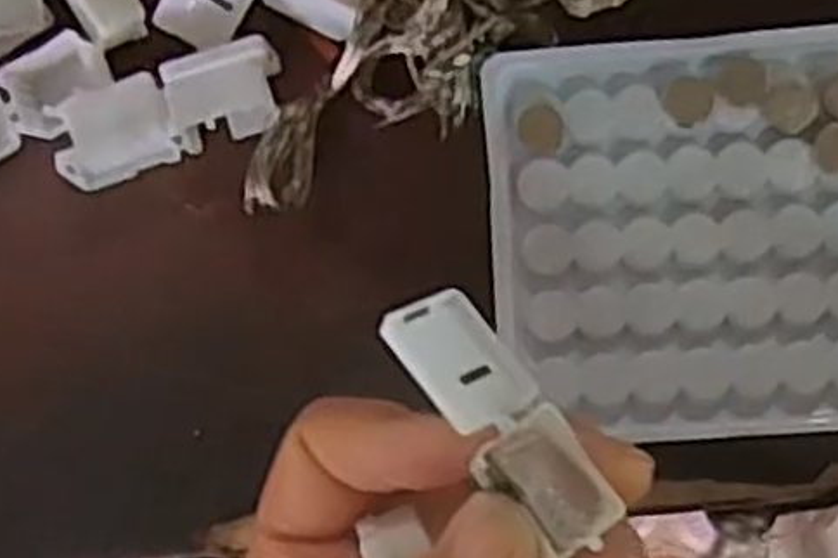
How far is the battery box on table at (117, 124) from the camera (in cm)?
31.1
